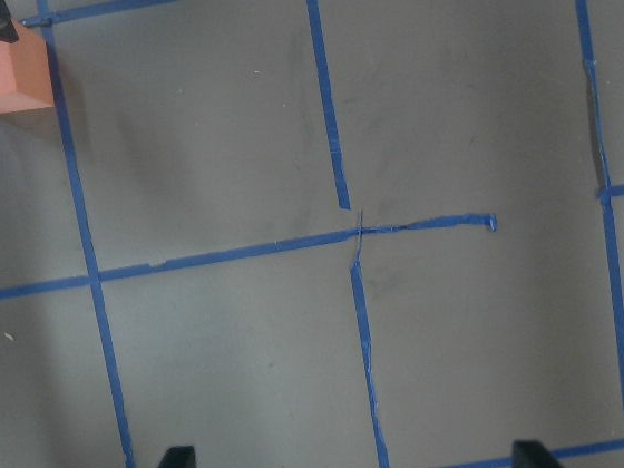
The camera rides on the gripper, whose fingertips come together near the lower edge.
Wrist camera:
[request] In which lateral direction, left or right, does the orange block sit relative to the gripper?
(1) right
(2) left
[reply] (2) left
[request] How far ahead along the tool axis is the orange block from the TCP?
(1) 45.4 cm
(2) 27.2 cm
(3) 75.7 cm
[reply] (2) 27.2 cm
